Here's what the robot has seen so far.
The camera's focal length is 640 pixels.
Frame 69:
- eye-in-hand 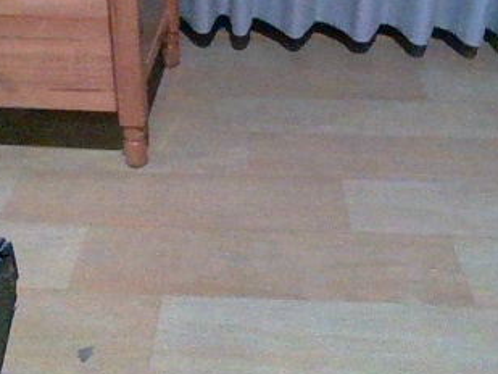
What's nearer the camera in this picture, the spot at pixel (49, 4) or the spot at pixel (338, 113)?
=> the spot at pixel (49, 4)
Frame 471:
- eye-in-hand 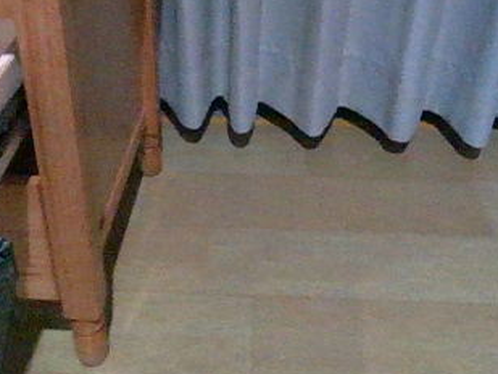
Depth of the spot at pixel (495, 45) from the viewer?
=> 0.931 m
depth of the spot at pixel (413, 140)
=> 1.117 m
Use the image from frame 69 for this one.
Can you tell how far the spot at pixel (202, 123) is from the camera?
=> 1.124 m
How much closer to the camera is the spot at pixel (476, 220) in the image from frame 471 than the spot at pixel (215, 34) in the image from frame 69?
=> 0.455 m
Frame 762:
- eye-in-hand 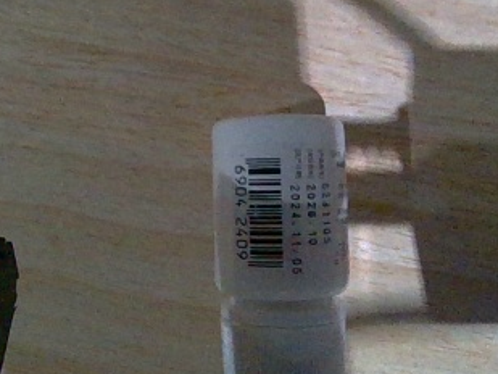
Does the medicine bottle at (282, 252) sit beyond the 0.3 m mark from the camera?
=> no
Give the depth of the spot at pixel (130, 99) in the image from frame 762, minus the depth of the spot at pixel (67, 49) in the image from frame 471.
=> -0.300 m
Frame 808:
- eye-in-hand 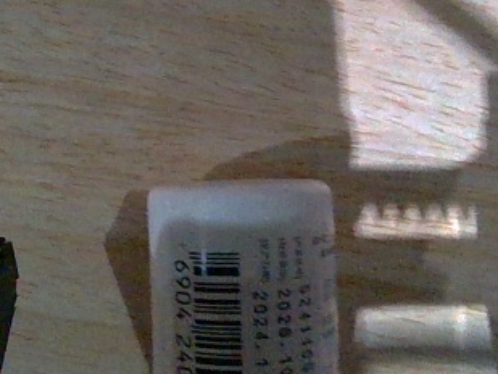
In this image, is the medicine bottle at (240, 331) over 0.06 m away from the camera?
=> yes
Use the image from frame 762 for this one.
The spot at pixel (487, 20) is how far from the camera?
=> 0.163 m
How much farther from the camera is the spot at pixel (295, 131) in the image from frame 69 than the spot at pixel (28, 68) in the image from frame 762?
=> 0.952 m
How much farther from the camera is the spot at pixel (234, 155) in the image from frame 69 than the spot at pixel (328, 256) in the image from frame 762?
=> 0.922 m
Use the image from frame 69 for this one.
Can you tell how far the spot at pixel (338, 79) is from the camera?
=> 1.247 m
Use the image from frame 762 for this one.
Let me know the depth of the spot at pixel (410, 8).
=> 0.163 m
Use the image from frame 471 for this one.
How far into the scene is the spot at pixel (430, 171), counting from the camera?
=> 1.052 m
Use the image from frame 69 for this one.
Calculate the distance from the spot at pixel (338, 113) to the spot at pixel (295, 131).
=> 0.096 m
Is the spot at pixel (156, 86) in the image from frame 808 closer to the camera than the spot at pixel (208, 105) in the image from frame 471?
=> yes
